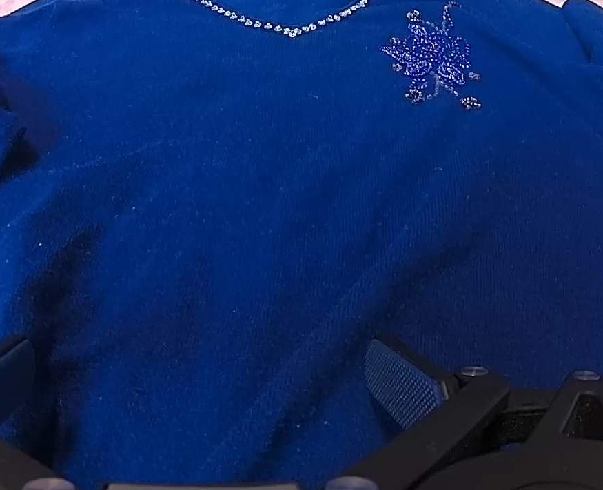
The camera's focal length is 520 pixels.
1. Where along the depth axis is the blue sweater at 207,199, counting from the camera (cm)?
about 21.8 cm
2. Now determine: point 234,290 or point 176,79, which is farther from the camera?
point 176,79
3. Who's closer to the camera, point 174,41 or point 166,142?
point 166,142
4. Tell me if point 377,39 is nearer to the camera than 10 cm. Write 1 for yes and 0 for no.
0
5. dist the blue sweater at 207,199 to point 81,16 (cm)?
about 22.2 cm
